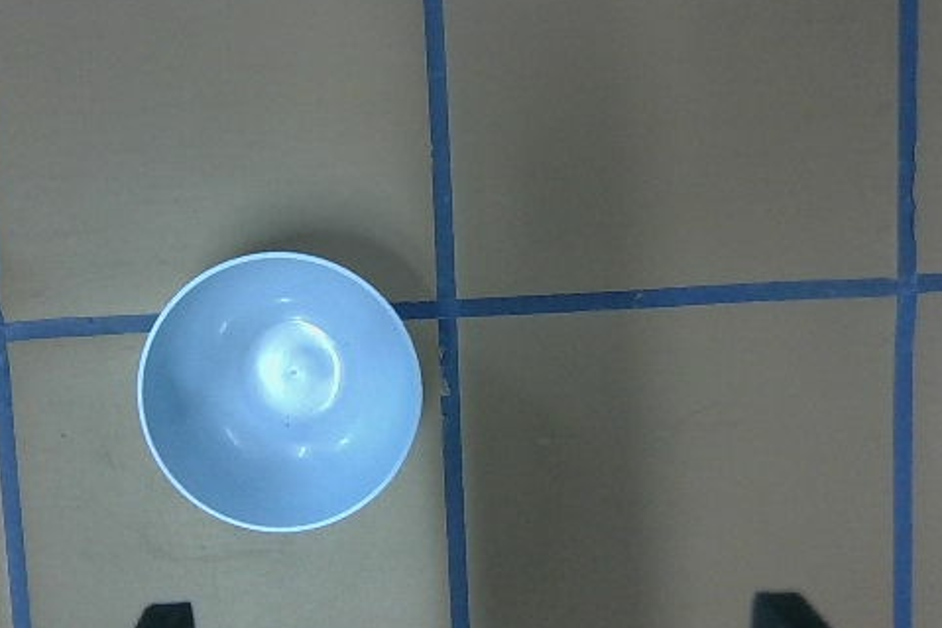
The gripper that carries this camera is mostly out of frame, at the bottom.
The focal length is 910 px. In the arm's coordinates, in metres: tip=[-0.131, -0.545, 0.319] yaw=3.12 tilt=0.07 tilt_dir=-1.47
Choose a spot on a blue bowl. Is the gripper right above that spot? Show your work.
Blue bowl: at (286, 396)
Where the gripper would land: (430, 369)
Gap right in the picture ≈ -0.078 m
Gap up in the picture ≈ -0.013 m
Picture right, in the arm's axes = (cos(yaw), sin(yaw)) = (cos(3.12), sin(3.12)) = (-1.000, 0.022)
Picture up, in the arm's axes = (-sin(yaw), cos(yaw)) = (-0.022, -1.000)
Move = gap right × picture right + gap up × picture up = -0.078 × (-1.000, 0.022) + (-0.013) × (-0.022, -1.000) = (0.078, 0.011) m
Target = tip + move = (-0.131, -0.545) + (0.078, 0.011) = (-0.053, -0.534) m
Length of the move = √(0.078² + 0.011²) = 0.079 m
Lined up (within 0.02 m)? 0.079 ≥ 0.02, so no
